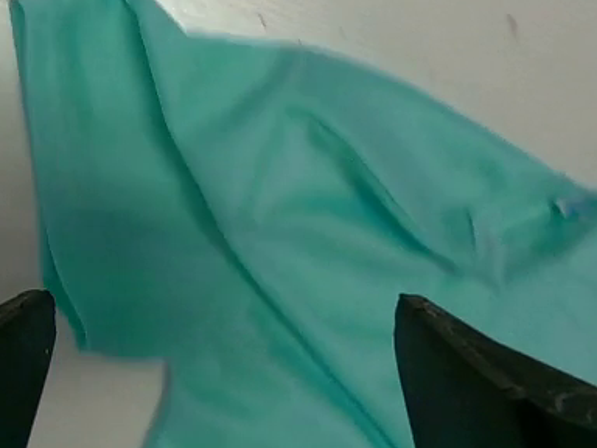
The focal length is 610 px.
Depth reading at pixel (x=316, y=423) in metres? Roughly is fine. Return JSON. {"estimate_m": 0.31}
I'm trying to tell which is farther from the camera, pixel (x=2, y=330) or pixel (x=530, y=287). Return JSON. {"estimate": "pixel (x=530, y=287)"}
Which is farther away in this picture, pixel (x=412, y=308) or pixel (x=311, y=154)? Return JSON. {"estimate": "pixel (x=311, y=154)"}
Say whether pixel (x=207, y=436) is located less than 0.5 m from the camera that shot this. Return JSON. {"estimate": true}
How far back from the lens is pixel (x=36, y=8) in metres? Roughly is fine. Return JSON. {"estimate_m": 0.22}
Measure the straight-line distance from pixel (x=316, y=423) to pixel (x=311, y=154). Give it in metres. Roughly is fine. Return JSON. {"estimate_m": 0.14}
